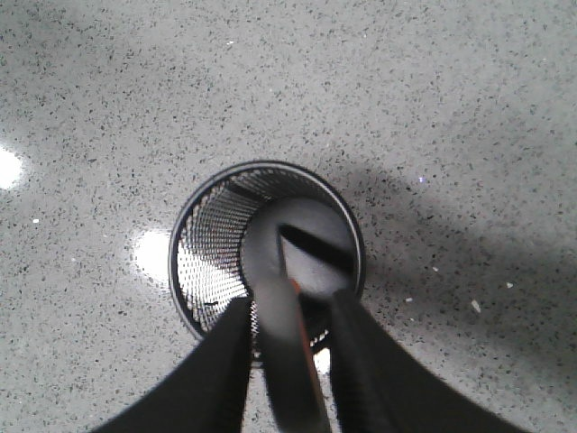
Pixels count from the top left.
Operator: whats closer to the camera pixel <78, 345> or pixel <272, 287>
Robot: pixel <272, 287>
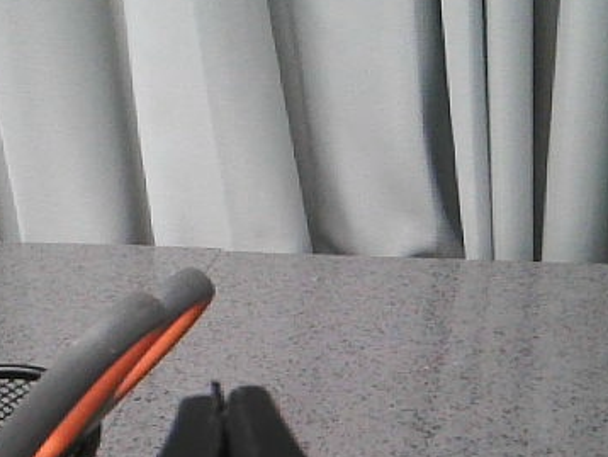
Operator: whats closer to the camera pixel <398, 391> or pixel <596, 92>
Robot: pixel <398, 391>
